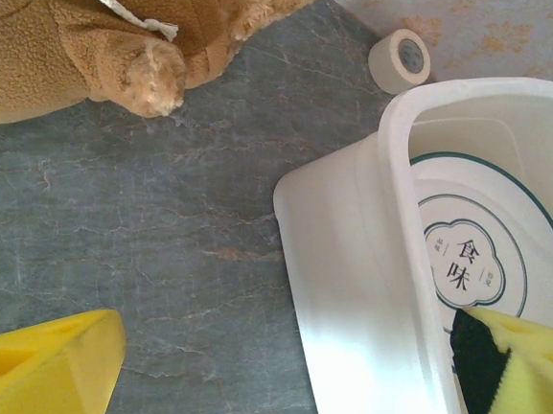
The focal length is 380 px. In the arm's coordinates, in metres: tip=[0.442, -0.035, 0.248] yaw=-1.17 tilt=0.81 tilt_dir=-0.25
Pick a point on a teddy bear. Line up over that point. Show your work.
Teddy bear: pixel (94, 34)
Where the gripper would land: (125, 277)
Offset right in the picture ≈ -0.040 m
Offset up in the picture ≈ 0.138 m
Picture right, in the arm's axes = (cos(yaw), sin(yaw)) = (cos(-1.17), sin(-1.17)) = (0.390, -0.921)
Picture up, in the arm's axes = (-sin(yaw), cos(yaw)) = (0.921, 0.390)
Move = offset right × picture right + offset up × picture up = -0.040 × (0.390, -0.921) + 0.138 × (0.921, 0.390) = (0.111, 0.091) m
Goal = tip + move = (0.442, -0.035) + (0.111, 0.091) = (0.553, 0.056) m
Length of the move = √(0.111² + 0.091²) = 0.144 m
Lined up before the move (within 0.02 m)? 0.144 ≥ 0.02, so no
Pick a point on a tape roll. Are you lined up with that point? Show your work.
Tape roll: pixel (400, 59)
Where the gripper would land: (125, 277)
Offset right in the picture ≈ 0.273 m
Offset up in the picture ≈ 0.233 m
Picture right, in the arm's axes = (cos(yaw), sin(yaw)) = (cos(-1.17), sin(-1.17)) = (0.390, -0.921)
Picture up, in the arm's axes = (-sin(yaw), cos(yaw)) = (0.921, 0.390)
Move = offset right × picture right + offset up × picture up = 0.273 × (0.390, -0.921) + 0.233 × (0.921, 0.390) = (0.321, -0.161) m
Goal = tip + move = (0.442, -0.035) + (0.321, -0.161) = (0.763, -0.196) m
Length of the move = √(0.321² + (-0.161)²) = 0.359 m
Lined up (within 0.02 m)? 0.359 ≥ 0.02, so no
